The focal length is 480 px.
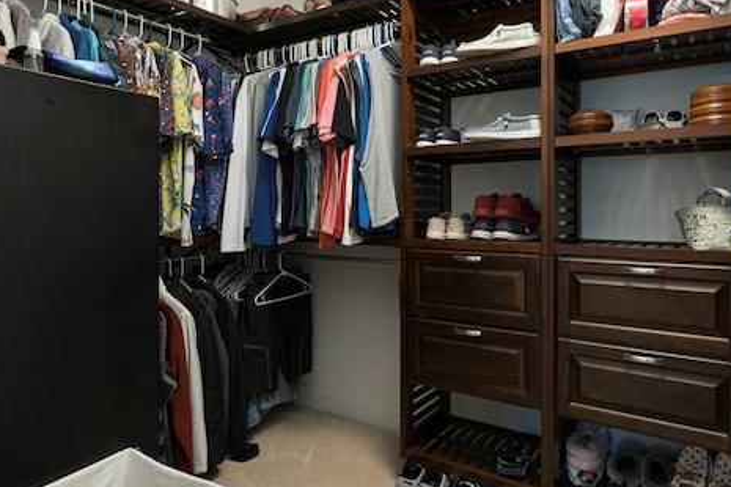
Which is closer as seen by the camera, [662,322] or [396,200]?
[662,322]

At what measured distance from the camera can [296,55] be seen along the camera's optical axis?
92.1 inches

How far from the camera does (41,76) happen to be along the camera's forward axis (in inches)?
44.4

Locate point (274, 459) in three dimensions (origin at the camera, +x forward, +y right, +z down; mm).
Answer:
(2244, -392, 959)

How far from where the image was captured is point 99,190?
4.10 feet

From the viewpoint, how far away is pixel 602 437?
5.58 feet

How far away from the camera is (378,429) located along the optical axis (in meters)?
2.50

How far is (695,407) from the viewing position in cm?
130

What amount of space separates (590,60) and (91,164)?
1605 millimetres

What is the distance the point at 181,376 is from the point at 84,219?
0.97 metres

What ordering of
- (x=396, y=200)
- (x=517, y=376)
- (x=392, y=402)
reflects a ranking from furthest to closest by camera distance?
(x=392, y=402), (x=396, y=200), (x=517, y=376)

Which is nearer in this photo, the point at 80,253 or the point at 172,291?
the point at 80,253

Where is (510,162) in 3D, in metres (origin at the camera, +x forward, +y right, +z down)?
(2.01, 0.64, -0.36)

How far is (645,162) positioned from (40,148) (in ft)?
6.15

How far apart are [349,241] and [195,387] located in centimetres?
84

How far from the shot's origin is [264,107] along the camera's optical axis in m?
2.21

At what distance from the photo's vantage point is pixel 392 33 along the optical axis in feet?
6.74

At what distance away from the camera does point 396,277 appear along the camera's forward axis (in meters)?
2.43

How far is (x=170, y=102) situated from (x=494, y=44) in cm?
132

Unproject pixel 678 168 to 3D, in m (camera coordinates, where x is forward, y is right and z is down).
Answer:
(1.63, 1.16, -0.28)

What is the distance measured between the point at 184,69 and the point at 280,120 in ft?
1.53

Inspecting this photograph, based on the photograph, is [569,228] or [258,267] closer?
[569,228]

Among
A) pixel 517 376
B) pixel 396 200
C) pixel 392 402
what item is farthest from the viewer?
pixel 392 402
